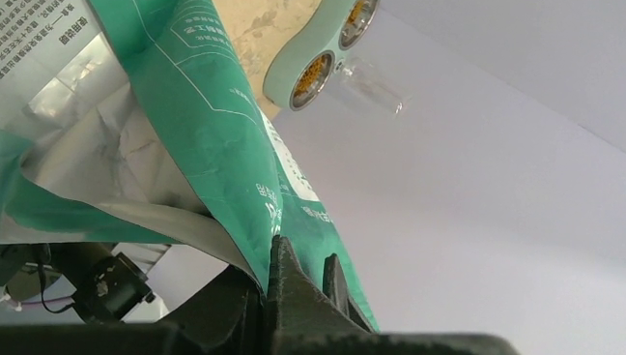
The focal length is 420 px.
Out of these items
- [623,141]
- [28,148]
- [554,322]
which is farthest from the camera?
[623,141]

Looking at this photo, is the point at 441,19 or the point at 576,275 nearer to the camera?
the point at 576,275

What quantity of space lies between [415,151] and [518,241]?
0.264m

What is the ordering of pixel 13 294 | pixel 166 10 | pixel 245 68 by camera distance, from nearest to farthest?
1. pixel 166 10
2. pixel 13 294
3. pixel 245 68

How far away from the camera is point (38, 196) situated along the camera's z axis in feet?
0.480

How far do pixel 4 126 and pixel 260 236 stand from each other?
4.53 inches

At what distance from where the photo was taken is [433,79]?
939 mm

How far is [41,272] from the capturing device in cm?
54.4

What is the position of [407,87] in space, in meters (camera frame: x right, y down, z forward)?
(0.209, -0.201, 0.937)

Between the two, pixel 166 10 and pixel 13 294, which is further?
pixel 13 294

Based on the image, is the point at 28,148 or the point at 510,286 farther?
the point at 510,286

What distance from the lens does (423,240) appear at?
0.839 m

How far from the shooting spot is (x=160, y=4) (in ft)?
0.588

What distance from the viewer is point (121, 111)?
5.88 inches

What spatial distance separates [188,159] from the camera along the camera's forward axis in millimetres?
115

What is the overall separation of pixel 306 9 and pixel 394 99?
0.304 m

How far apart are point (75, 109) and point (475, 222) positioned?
2.647 feet

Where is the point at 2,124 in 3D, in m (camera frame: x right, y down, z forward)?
(-0.116, -0.020, 0.148)

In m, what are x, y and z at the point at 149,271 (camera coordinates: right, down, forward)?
(-0.344, 0.197, 0.854)

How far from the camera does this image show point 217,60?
14.3 cm

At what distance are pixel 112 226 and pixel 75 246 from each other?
488 mm

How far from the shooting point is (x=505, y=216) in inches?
33.12

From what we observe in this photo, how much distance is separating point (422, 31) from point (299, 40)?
14.48 inches
